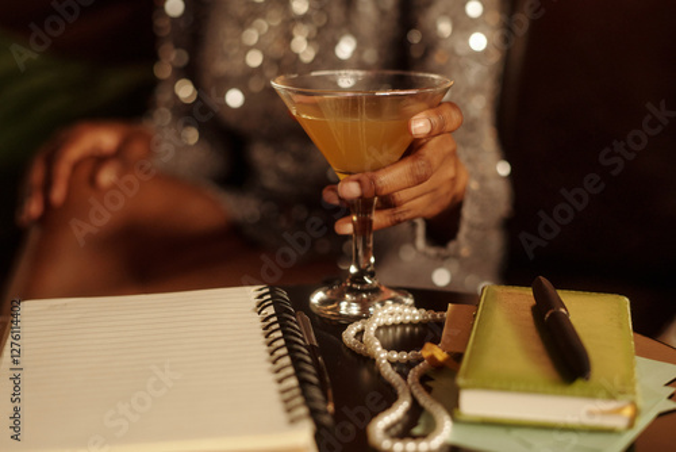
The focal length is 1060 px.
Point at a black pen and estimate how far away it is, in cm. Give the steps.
Location: (560, 329)
Edge pixels: (536, 278), (586, 379)
Size in the image = sqrt((586 - 536)^2 + (379 - 278)^2) = 113 px
Physical size: about 6.4 cm
Distance from the camera = focal length * physical size / size in the image = 1060 * 6.4 / 113 = 60.0 cm
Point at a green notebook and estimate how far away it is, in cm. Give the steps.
Location: (533, 372)
Edge pixels: (463, 360), (634, 367)
Size in the image = sqrt((634 - 463)^2 + (367 - 360)^2) = 171 px
Physical size: about 9.2 cm
Distance from the camera = focal length * physical size / size in the image = 1060 * 9.2 / 171 = 57.0 cm
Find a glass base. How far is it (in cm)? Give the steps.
Location: (354, 301)
Edge pixels: (310, 305), (413, 297)
Size in the image = sqrt((413 - 310)^2 + (305 - 297)^2) = 103 px
Physical size: about 7.4 cm
Distance from the camera = focal length * physical size / size in the image = 1060 * 7.4 / 103 = 76.2 cm
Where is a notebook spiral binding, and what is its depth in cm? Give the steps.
Location: (291, 359)
Edge pixels: (265, 287), (318, 428)
Size in the image = sqrt((318 - 265)^2 + (428 - 287)^2) = 151 px
Physical size: about 8.4 cm
Distance from the camera = focal length * physical size / size in the image = 1060 * 8.4 / 151 = 59.0 cm
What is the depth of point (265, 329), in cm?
63.1
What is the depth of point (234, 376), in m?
0.580
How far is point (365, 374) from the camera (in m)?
0.657
